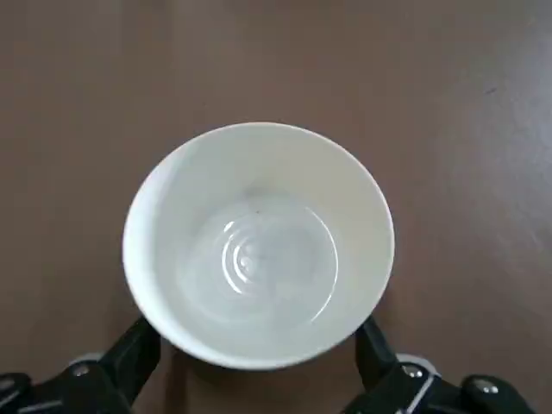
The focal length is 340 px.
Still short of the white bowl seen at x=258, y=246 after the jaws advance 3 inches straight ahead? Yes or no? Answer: No
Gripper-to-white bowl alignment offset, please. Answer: Left by 0.1 inches and up by 1.1 inches
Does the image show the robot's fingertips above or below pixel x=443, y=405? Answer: Above
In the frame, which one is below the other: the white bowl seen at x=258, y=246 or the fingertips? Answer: The fingertips
